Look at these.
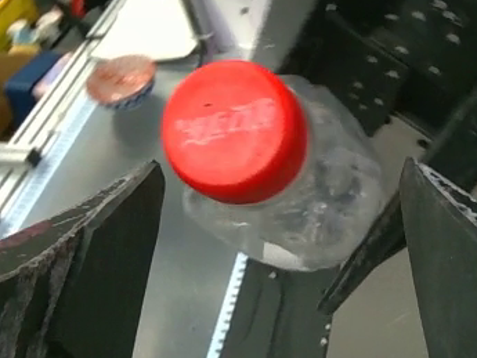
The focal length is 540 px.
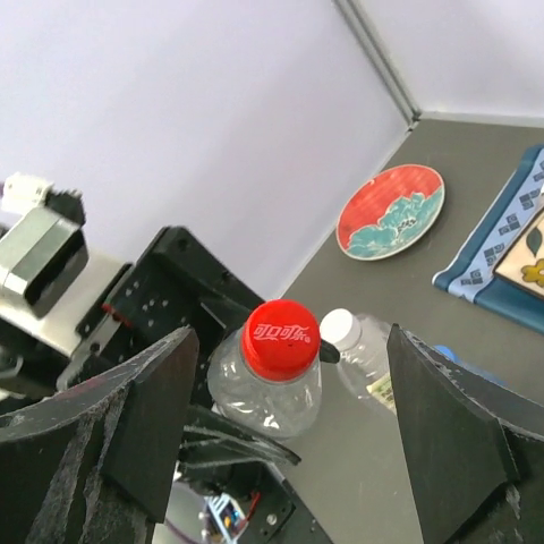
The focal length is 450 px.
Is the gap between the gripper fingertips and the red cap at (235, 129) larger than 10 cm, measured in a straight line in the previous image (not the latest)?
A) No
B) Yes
A

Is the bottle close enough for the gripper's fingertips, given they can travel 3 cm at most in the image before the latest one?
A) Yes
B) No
B

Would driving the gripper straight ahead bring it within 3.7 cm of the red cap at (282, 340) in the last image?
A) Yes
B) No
A

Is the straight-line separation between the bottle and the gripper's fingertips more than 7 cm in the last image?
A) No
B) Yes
A

